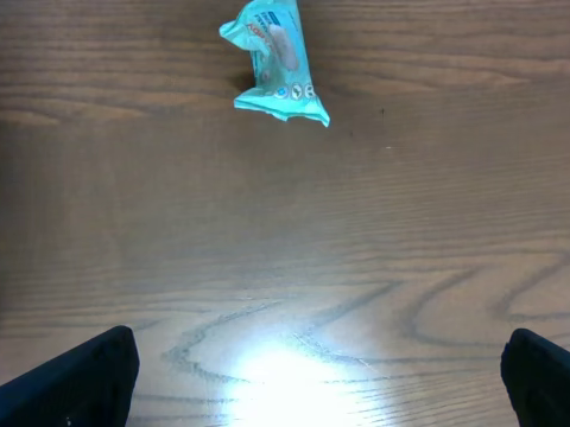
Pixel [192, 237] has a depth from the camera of 14 inches.
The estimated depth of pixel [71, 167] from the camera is 14 inches.
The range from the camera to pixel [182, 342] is 14 inches.
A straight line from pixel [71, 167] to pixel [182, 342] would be 7 inches long.
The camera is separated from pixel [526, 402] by 3 inches.
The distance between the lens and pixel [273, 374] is 14 inches.
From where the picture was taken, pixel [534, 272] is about 14 inches away.
